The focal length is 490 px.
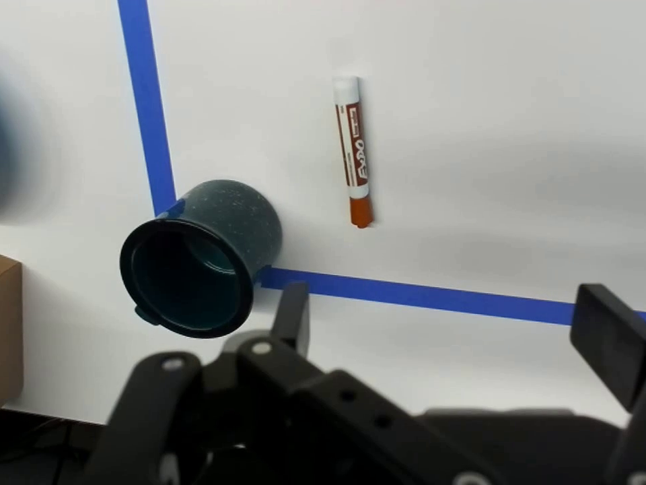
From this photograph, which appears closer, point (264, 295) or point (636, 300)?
point (636, 300)

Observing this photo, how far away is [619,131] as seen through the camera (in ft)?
1.108

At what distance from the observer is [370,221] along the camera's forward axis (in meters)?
0.408

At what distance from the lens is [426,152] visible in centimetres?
37.5

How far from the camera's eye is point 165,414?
0.093m

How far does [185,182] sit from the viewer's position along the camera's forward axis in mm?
437

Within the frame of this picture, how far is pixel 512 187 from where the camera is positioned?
374mm

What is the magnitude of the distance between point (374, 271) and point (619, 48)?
24.8 centimetres

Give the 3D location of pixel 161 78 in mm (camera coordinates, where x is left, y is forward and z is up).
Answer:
(127, 396, 129)

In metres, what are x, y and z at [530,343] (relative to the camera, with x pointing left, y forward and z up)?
(-0.189, 0.441, -0.092)

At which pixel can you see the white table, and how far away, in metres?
(517,135), 0.354 metres

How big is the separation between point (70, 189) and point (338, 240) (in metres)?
0.252

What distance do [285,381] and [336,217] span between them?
32.6 centimetres

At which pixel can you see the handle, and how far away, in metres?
(147,314), 0.393 metres

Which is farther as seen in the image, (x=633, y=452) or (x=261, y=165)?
(x=261, y=165)

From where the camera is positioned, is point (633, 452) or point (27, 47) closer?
point (633, 452)

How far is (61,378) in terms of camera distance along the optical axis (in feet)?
1.980

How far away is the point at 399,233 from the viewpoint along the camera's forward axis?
16.39 inches

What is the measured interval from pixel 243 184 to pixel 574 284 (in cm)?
29.0
